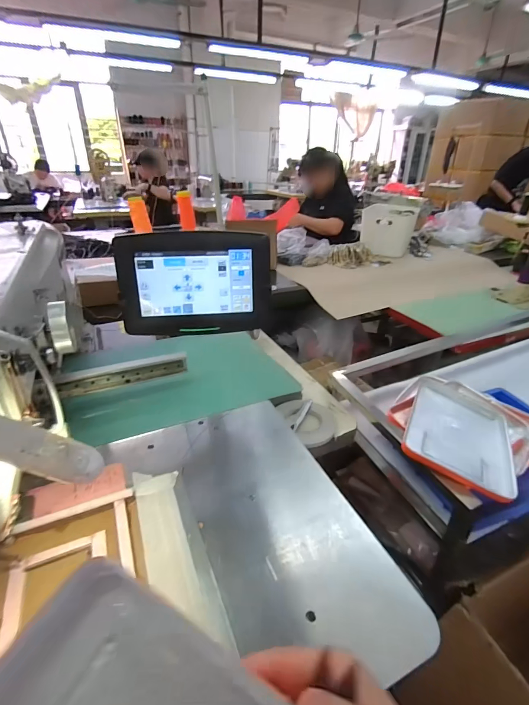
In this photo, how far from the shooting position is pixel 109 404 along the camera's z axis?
2.259 feet

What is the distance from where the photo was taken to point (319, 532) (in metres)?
0.410

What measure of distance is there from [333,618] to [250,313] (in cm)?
36.5

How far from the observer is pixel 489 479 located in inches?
22.18

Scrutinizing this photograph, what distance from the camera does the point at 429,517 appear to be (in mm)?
631

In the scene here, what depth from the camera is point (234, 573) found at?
0.367 m

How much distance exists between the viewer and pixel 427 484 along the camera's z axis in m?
0.659

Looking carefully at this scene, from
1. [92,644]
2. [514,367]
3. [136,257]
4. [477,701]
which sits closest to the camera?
[92,644]

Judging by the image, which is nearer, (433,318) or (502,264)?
(433,318)

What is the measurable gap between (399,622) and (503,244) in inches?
78.70

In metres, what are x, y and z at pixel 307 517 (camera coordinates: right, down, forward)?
(0.052, 0.201, 0.426)

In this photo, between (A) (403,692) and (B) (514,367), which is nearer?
(A) (403,692)

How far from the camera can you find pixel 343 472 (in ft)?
3.151

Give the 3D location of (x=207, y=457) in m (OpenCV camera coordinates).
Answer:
(-0.083, 0.151, 0.506)

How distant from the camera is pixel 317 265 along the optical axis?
1575 mm

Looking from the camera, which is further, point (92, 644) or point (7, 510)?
point (7, 510)

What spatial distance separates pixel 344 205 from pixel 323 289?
807 millimetres

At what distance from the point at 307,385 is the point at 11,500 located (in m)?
0.641

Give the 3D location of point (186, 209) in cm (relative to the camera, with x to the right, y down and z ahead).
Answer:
(-21.3, -39.3, 95.7)

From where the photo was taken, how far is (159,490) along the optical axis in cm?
45.4

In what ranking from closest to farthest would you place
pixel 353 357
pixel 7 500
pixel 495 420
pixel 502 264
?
pixel 7 500
pixel 495 420
pixel 353 357
pixel 502 264

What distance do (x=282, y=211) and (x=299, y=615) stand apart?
4.645 feet

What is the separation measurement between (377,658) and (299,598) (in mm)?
81
